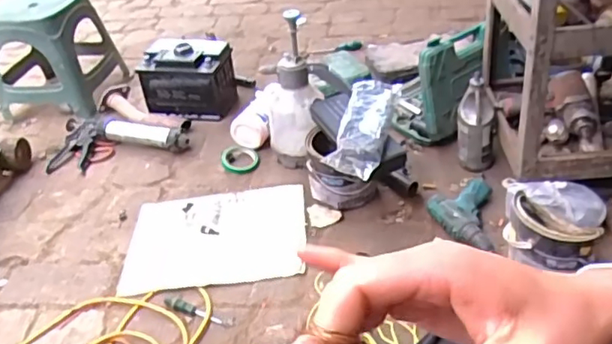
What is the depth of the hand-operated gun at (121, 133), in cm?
140.4
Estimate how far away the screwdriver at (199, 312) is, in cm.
103.2
